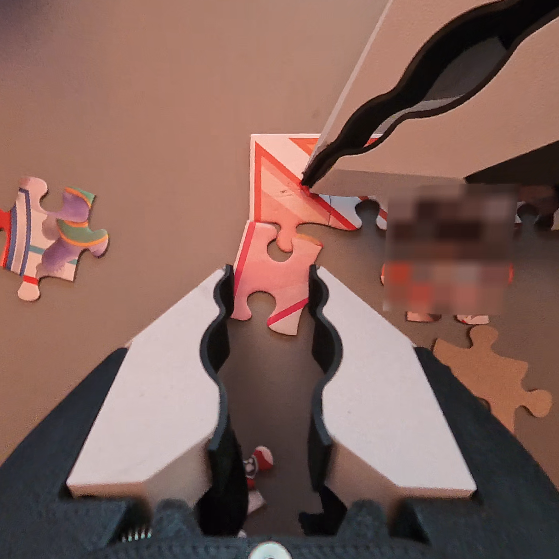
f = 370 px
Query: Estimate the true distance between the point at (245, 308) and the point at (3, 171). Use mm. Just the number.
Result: 119
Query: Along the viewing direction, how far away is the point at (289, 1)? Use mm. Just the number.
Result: 169
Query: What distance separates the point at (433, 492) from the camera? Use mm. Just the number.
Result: 59
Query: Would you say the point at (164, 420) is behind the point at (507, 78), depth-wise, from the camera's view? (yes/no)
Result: No.
